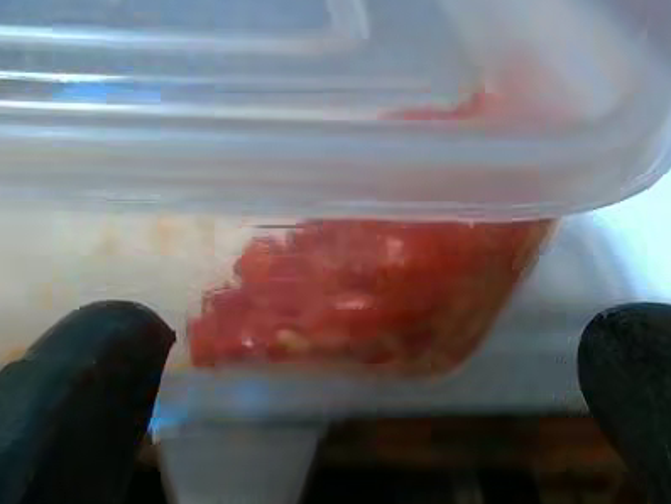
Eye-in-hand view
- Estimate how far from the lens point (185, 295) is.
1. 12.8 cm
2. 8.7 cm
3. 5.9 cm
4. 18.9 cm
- 1
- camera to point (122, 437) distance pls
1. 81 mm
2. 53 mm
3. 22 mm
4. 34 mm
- 1
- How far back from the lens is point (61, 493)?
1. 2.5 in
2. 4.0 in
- 1
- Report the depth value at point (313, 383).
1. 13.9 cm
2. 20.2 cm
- 1
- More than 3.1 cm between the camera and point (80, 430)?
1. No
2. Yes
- 2
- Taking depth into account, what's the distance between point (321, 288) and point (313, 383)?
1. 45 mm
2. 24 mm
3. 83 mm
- 2
